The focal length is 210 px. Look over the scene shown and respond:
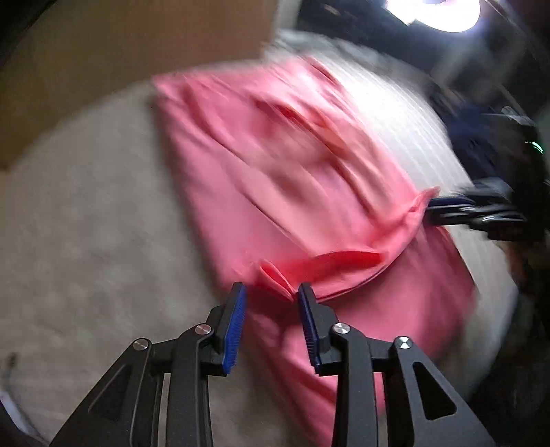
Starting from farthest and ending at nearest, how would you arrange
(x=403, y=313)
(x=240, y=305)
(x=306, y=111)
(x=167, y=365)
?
1. (x=306, y=111)
2. (x=403, y=313)
3. (x=240, y=305)
4. (x=167, y=365)

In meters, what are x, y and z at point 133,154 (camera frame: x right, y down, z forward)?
(-0.127, -0.072, 0.152)

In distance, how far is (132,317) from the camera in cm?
11.6

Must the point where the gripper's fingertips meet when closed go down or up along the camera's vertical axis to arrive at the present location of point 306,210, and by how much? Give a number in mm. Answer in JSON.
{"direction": "up", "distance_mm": 52}

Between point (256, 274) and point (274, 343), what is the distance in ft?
0.150

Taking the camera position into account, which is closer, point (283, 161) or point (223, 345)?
point (223, 345)

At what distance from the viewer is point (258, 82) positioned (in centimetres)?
21.3

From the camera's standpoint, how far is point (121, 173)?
14.4cm

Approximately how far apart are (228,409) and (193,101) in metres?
0.277

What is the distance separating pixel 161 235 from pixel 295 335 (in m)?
0.117

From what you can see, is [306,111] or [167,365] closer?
[167,365]

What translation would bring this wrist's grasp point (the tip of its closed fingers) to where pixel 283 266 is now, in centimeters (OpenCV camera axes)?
(0.6, -1.3, 0.7)

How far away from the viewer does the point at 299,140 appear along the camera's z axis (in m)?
0.183

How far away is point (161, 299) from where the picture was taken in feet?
0.411

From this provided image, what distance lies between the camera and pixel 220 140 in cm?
16.9

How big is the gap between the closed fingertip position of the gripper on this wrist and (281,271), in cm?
1.3

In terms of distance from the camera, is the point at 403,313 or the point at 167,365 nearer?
the point at 167,365

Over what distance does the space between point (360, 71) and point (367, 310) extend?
440mm

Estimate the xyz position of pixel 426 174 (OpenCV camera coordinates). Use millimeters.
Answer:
(200, -77, 218)

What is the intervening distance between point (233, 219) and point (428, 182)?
0.243m

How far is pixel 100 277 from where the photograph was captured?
0.396ft

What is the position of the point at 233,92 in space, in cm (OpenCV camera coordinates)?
(-4.6, -16.0, 20.0)

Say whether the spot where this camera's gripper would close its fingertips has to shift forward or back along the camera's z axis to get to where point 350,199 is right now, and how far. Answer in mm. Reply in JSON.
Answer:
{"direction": "forward", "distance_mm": 40}

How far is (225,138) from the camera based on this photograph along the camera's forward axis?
0.170m

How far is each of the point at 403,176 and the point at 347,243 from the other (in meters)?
0.125

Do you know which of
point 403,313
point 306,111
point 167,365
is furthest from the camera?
point 306,111

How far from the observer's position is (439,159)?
0.805 ft
